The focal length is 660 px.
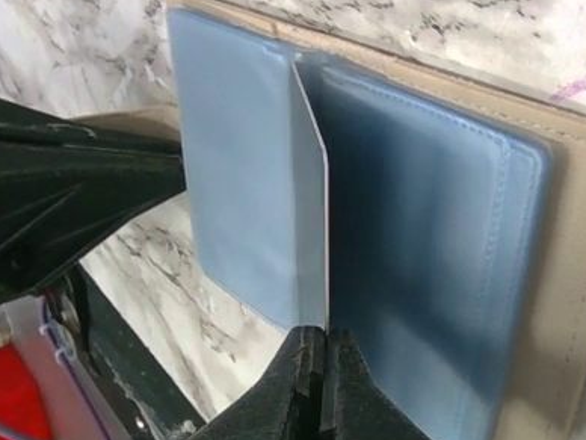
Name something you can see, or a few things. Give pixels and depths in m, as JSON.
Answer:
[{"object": "card", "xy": [313, 216], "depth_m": 0.175}]

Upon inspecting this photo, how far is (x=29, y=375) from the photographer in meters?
0.834

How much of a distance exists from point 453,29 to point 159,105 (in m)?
0.155

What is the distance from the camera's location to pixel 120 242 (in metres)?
0.360

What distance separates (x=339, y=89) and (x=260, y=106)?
0.029 meters

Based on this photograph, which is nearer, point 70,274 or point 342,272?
point 342,272

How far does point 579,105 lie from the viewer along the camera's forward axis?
11.1cm

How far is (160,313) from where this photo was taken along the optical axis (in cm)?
33.9

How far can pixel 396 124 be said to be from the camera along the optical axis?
0.475ft

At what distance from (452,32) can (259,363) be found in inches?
6.49

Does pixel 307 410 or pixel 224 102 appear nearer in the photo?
pixel 307 410

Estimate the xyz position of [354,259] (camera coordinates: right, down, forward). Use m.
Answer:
(0.016, 0.011, 0.173)

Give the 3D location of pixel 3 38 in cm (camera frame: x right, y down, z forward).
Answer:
(-17.7, -11.1, 42.5)

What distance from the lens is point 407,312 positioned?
16.2 cm

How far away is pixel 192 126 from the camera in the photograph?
21.6cm

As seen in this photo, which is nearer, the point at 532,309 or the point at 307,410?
the point at 307,410

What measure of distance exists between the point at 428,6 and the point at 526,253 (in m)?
0.054

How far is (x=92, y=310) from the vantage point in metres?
0.465
